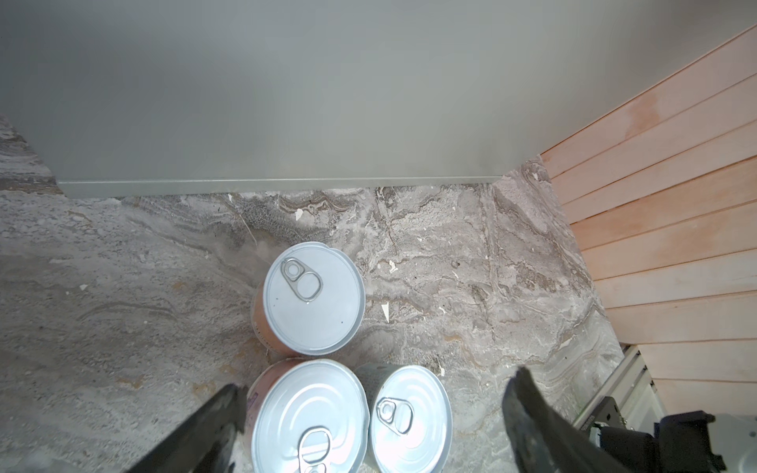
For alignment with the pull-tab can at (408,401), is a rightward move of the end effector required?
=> Yes
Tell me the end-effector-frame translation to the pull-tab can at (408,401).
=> 3.1 centimetres to the right; 10.4 centimetres down; 6.9 centimetres forward
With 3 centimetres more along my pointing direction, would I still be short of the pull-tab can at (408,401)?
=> Yes
